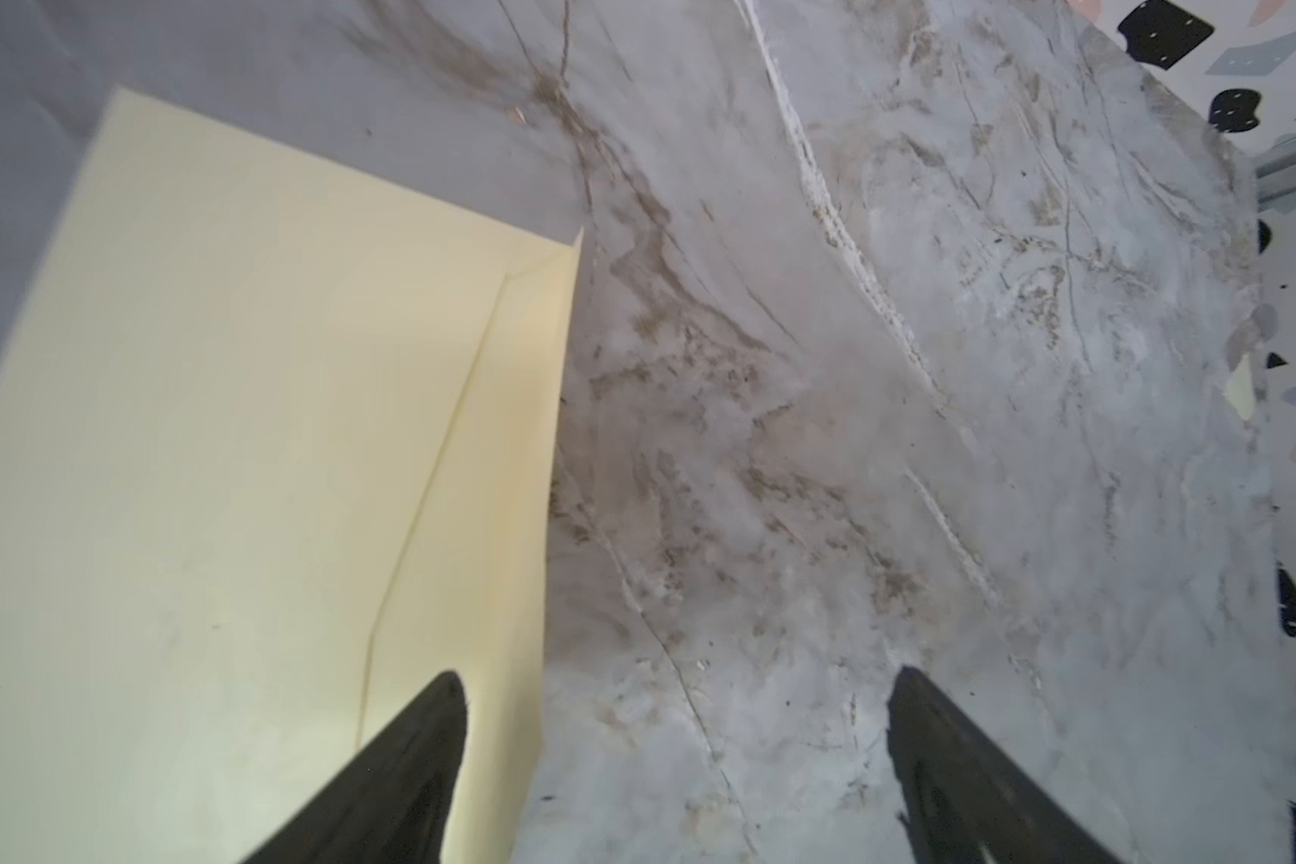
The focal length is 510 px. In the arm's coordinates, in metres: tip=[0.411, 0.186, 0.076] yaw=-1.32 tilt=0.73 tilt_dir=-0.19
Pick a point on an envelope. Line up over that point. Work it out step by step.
Envelope: at (259, 453)
Going straight down, the gripper lands at: (601, 628)
Error right in the image ≈ -0.086 m
Error up in the image ≈ 0.045 m
Image right, in the arm's axes = (cos(yaw), sin(yaw)) = (cos(-1.32), sin(-1.32)) = (0.248, -0.969)
Image up, in the arm's axes = (-sin(yaw), cos(yaw)) = (0.969, 0.248)
Move = error right × image right + error up × image up = -0.086 × (0.248, -0.969) + 0.045 × (0.969, 0.248) = (0.022, 0.094) m
Goal = tip + move = (0.411, 0.186) + (0.022, 0.094) = (0.433, 0.280) m
Length of the move = √(0.022² + 0.094²) = 0.097 m
Lined up already (within 0.02 m)? 0.097 ≥ 0.02, so no
